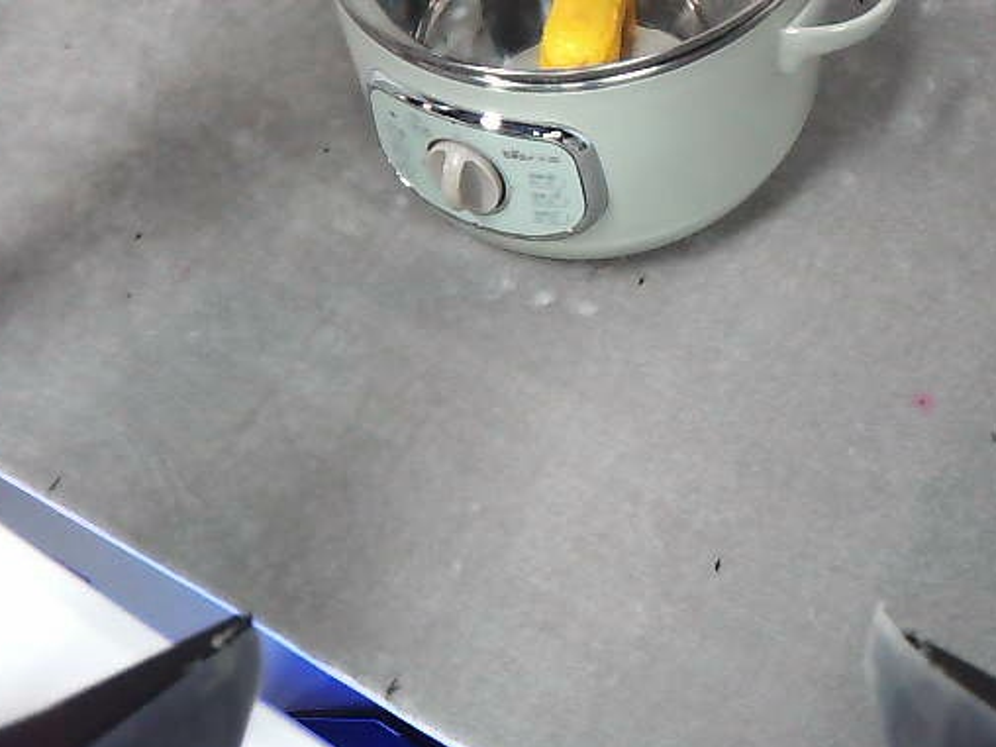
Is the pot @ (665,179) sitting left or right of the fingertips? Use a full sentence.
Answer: Horizontally, the pot @ (665,179) is offset from the gripper to the right.
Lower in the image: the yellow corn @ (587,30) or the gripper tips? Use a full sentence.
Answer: The gripper tips are lower in the image.
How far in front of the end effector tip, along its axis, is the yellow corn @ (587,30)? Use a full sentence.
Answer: The gripper's remaining advance to be level with the yellow corn @ (587,30) is 14.5 in.
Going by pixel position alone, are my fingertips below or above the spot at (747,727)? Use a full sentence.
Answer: In the frame, the fingertips are above the spot at (747,727).
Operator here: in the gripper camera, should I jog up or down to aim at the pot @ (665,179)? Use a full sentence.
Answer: In the gripper's camera frame, the direction toward the pot @ (665,179) is up.
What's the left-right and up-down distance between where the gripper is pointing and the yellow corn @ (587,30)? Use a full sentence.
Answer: The planar move that aligns the end effector with the yellow corn @ (587,30) is 0.1 in to the right and 4.5 in up.
